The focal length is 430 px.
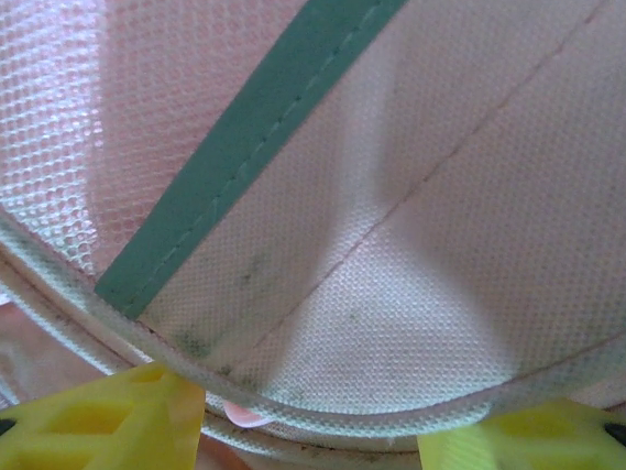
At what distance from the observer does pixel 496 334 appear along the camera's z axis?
0.065 metres

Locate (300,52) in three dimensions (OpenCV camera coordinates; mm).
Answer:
(-2, -28, 65)

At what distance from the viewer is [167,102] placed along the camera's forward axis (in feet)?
0.233

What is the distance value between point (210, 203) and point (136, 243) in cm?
1.6

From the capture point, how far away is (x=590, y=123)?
0.060m

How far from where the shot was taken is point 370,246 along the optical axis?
0.071 metres

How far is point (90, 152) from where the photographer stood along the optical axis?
7.3 centimetres

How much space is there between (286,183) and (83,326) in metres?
0.067

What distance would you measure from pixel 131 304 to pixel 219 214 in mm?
23

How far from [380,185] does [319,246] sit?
0.014m

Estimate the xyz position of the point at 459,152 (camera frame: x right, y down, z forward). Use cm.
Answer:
(2.2, -1.2, 6.5)

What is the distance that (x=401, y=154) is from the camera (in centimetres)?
6.7

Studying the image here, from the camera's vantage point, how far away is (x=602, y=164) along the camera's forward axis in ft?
0.200

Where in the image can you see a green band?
(262,124)

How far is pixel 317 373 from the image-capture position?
7.8 centimetres
